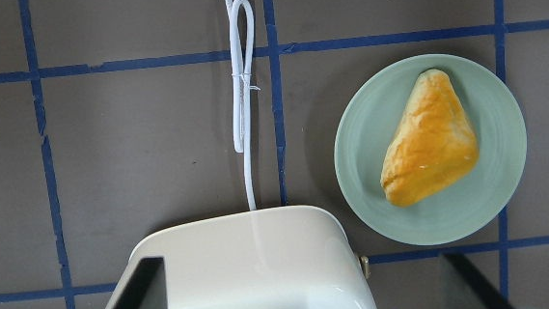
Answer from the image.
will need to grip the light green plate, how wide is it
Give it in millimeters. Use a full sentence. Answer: The light green plate is roughly 200 mm across.
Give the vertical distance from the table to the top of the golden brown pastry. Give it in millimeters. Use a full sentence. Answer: The top of the golden brown pastry is 51 mm above the table.
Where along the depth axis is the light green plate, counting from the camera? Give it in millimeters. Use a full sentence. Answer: The camera is separated from the light green plate by 471 mm.
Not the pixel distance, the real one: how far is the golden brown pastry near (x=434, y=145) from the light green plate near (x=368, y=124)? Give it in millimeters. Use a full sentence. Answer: The straight-line distance between the golden brown pastry near (x=434, y=145) and the light green plate near (x=368, y=124) is 71 mm.
